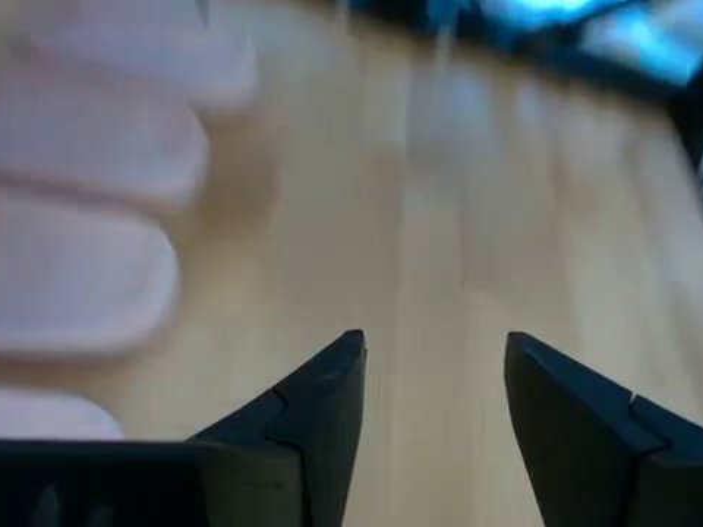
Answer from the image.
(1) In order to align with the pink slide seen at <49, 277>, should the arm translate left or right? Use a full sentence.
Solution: Compared with the jaws, the pink slide seen at <49, 277> is off to the left.
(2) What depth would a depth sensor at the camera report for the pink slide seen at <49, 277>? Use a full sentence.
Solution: The distance from the camera to the pink slide seen at <49, 277> is 0.213 m.
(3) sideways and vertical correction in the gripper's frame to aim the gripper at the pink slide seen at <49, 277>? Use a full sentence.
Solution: To line the gripper up with the pink slide seen at <49, 277> in its own frame, it should move 0.164 m left and 0.021 m down.
